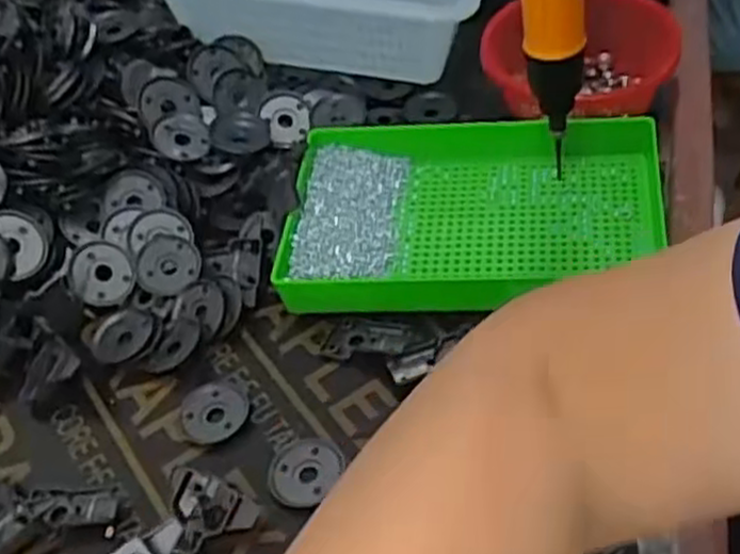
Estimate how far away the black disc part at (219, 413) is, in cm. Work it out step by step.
Edges: (180, 412), (250, 412)
Real size: about 4.3 cm
Size in the image = 250 - 180 = 70 px
Focal length: about 810 px
Distance from the camera = focal length * real size / size in the image = 810 * 4.3 / 70 = 49.8 cm
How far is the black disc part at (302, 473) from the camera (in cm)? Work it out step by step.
Edges: (269, 468), (344, 468)
Real size: about 4.4 cm
Size in the image = 344 - 269 = 75 px
Distance from the camera = focal length * real size / size in the image = 810 * 4.4 / 75 = 47.5 cm
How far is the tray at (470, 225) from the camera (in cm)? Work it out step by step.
Edges: (280, 238), (667, 223)
Real size: about 25.7 cm
Size in the image = sqrt((667 - 280)^2 + (238 - 223)^2) = 387 px
Distance from the camera = focal length * real size / size in the image = 810 * 25.7 / 387 = 53.8 cm
